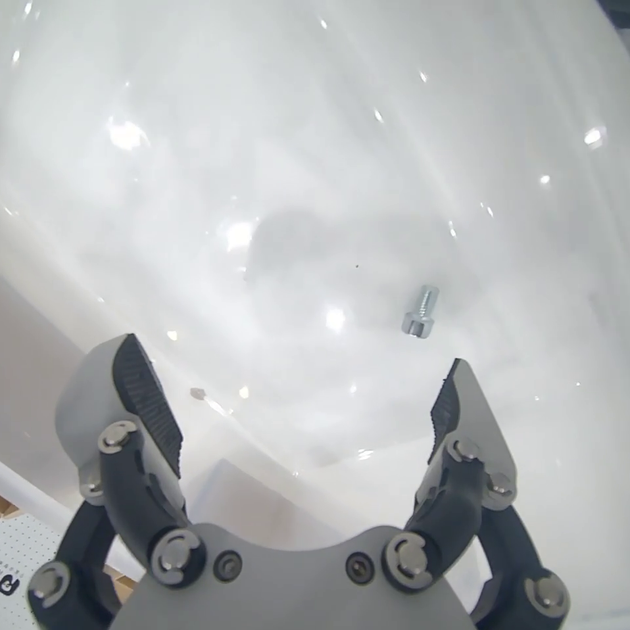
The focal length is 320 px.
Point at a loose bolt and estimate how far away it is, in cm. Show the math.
Pixel: (419, 312)
Edges: (414, 336), (429, 285)
Apparent size = sqrt((429 - 414)^2 + (336 - 285)^2) = 53 px
Actual size ≈ 2.4 cm
Distance = focal length * actual size / apparent size = 320 * 2.4 / 53 = 14.5 cm
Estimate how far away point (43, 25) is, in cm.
10.8
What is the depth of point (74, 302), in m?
0.186
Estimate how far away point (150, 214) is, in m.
0.148
